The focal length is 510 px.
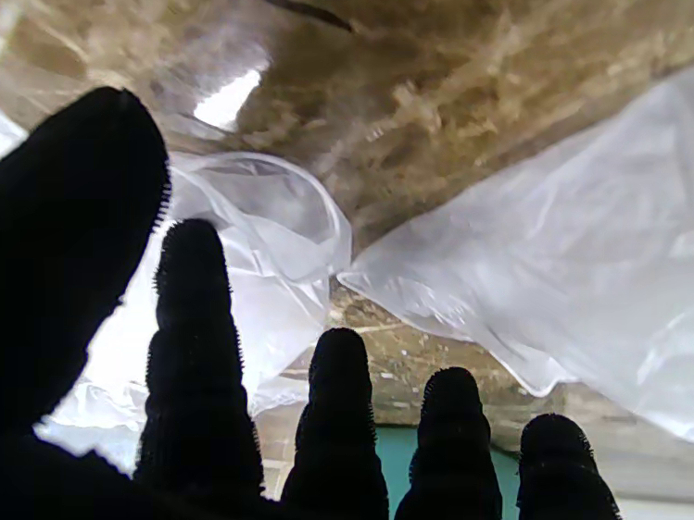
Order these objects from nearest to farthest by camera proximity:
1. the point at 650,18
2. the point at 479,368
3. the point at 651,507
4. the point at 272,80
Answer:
the point at 650,18
the point at 272,80
the point at 479,368
the point at 651,507

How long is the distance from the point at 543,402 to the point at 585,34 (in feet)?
0.733

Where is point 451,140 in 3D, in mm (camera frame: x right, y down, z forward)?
(23, -27, 114)

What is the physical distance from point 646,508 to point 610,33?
62.9 cm

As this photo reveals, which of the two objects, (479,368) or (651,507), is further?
(651,507)

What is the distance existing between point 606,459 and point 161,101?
40.9 centimetres

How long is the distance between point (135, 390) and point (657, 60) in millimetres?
438

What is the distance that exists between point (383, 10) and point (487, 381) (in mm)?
203

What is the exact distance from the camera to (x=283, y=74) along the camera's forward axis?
10.4 cm

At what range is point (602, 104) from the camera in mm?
100

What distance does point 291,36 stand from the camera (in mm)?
95

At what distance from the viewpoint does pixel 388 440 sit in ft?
1.238

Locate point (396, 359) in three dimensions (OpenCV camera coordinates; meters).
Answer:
(0.023, 0.047, 0.243)

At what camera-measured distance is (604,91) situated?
0.318 feet

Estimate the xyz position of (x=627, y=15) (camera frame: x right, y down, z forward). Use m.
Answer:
(0.045, -0.039, 0.083)

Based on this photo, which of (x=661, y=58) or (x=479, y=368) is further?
(x=479, y=368)

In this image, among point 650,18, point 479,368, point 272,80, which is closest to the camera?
point 650,18

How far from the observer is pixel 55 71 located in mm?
112

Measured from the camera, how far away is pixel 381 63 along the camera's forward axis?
0.098 m

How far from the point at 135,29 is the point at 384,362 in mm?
188

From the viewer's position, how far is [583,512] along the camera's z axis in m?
0.112

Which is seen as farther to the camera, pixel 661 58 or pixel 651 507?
pixel 651 507

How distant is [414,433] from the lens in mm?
371
